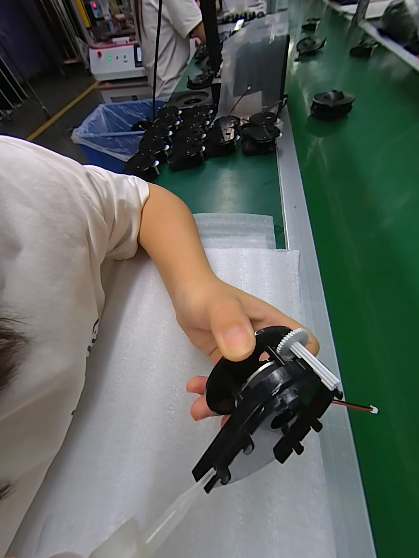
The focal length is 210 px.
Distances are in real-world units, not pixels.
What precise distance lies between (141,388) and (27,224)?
0.610ft

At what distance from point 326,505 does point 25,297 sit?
0.287m

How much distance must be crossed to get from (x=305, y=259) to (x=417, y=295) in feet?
3.251

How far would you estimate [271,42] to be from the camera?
406mm

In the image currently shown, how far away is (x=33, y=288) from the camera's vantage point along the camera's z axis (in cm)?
17.8

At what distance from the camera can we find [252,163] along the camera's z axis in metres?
0.443

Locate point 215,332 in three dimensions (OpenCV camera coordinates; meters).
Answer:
(0.004, 0.027, 0.107)

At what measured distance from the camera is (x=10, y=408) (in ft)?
0.538

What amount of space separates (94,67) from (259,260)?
2148 millimetres

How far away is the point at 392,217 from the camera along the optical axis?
924mm

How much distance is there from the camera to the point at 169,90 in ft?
3.673

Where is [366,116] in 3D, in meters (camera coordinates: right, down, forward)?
(0.652, -0.673, 0.803)

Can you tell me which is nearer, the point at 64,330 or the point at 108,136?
the point at 64,330

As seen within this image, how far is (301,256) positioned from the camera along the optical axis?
0.299 m

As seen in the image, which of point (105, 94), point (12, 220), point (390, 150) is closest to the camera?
point (12, 220)

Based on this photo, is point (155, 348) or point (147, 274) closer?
point (155, 348)

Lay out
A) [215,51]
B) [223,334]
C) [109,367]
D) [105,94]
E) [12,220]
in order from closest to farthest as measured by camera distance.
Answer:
1. [223,334]
2. [12,220]
3. [109,367]
4. [215,51]
5. [105,94]

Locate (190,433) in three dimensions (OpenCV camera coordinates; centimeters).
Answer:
(-1.7, 14.4, 20.2)

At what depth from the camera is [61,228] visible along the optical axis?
18.7 cm

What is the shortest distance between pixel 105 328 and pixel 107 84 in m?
1.998

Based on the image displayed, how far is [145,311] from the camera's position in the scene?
271mm

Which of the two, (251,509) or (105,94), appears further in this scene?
(105,94)

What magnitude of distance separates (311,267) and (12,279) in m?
0.328
